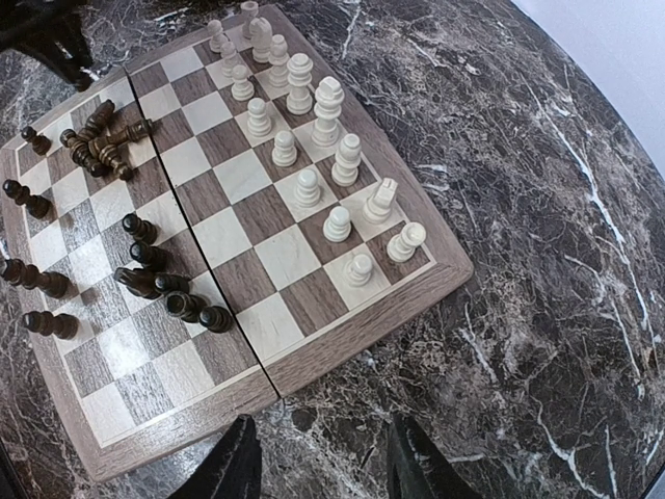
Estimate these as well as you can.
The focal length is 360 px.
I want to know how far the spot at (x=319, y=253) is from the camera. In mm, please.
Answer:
210 millimeters
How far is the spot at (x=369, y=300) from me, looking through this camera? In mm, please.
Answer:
205 millimeters
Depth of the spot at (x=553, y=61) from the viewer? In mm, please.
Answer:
312 millimeters
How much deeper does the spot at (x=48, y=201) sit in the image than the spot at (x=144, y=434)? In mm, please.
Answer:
35 millimeters
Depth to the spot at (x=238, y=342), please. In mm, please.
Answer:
193 millimeters
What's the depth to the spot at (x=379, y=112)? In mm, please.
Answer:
271 millimeters
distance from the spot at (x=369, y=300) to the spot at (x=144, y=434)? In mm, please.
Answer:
158 millimeters
